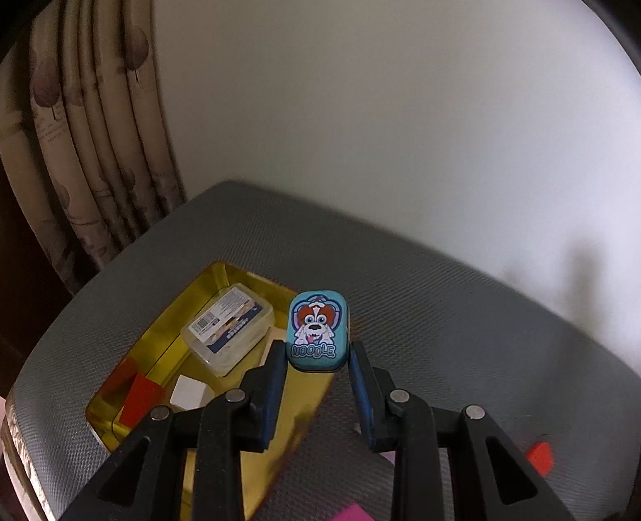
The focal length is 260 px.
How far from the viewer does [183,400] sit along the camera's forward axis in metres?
0.173

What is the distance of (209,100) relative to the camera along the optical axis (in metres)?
0.398

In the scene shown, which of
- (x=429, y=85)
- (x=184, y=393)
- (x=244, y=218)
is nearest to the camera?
(x=184, y=393)

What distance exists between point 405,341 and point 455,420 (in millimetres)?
229

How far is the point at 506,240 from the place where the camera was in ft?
0.987

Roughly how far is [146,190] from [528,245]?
86.6 cm

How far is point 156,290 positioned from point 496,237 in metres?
0.499

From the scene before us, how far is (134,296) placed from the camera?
0.297 metres

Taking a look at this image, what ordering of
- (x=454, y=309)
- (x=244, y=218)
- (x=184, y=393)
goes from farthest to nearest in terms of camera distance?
(x=244, y=218) > (x=454, y=309) > (x=184, y=393)

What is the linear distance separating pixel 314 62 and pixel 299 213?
10.13 inches

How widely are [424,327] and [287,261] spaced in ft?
0.680

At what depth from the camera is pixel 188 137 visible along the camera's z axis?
1.643 ft

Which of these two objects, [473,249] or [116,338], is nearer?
[116,338]

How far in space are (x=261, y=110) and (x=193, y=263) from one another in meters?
0.276

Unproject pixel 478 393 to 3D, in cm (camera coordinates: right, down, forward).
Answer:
(18.6, 15.2, 22.4)

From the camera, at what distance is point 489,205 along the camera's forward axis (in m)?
0.290

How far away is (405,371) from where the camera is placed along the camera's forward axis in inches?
9.81

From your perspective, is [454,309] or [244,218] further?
[244,218]

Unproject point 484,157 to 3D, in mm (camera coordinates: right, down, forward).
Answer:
(209, -136, 258)

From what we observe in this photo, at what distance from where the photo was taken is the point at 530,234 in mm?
272

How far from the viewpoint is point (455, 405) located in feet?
0.714

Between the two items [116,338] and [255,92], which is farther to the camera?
[255,92]

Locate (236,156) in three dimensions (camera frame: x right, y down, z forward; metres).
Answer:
(-0.171, -0.216, 0.469)
